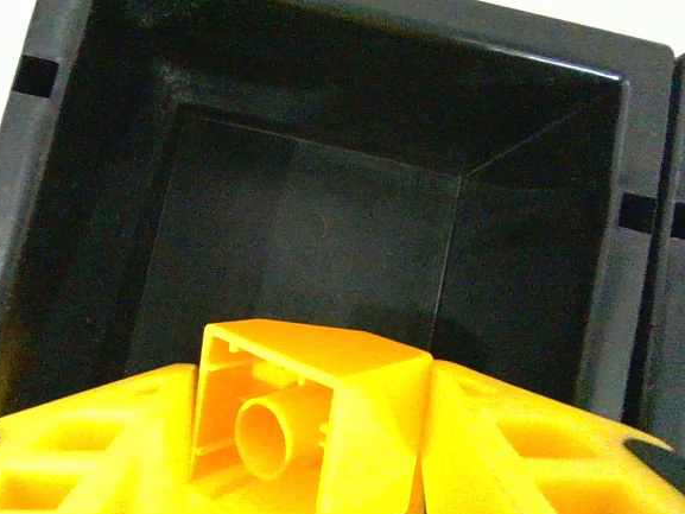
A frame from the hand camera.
**To land on the black bin at [317, 235], should the yellow brick at [317, 401] move up or down on screen?**
up

**The yellow brick at [317, 401] stays put; to reach it, must the black bin at [317, 235] move farther from the camera or closer to it?**
closer

